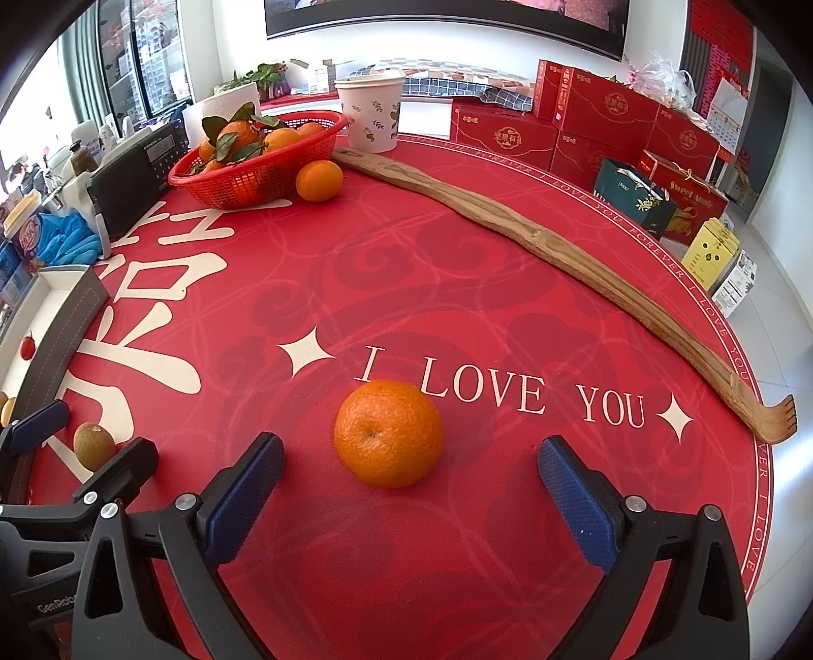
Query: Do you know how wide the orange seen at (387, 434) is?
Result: 0.034 metres.
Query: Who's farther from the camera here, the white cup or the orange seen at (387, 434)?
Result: The white cup.
